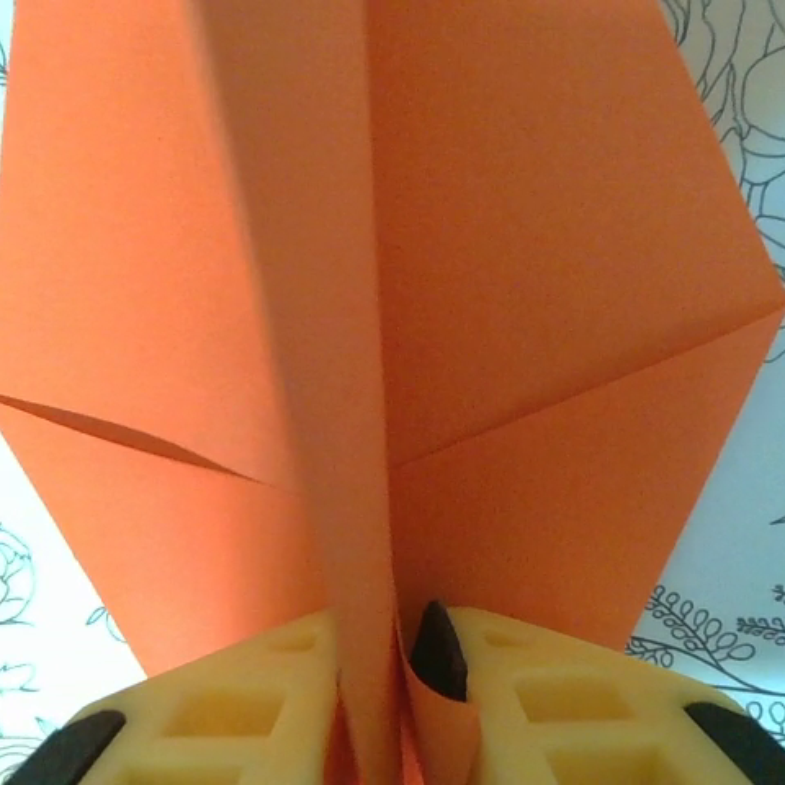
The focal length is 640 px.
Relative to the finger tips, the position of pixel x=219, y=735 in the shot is lower.
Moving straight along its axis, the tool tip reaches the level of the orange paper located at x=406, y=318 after 0.6 centimetres.
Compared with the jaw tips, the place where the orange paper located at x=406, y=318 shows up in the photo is higher.
